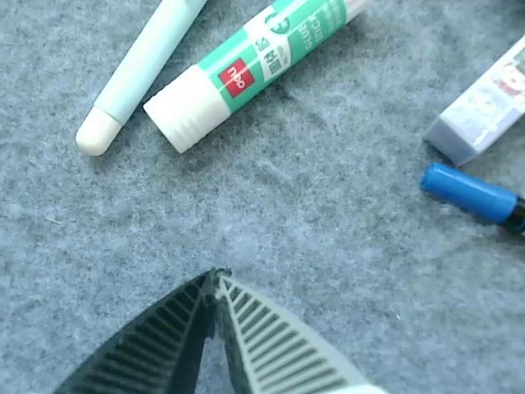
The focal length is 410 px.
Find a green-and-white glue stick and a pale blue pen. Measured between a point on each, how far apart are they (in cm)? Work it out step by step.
Green-and-white glue stick: at (250, 69), depth: about 12.5 cm
Pale blue pen: at (136, 74), depth: about 14.0 cm
Gap in the image plane: about 3.8 cm
Depth gap = 14.0 - 12.5 = 1.5 cm
Total distance = sqrt(gap in the image plane^2 + depth gap^2) = sqrt(3.8^2 + 1.5^2) = 4.1 cm
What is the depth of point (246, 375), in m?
0.087
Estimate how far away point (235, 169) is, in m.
0.140
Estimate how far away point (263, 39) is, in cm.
12.4
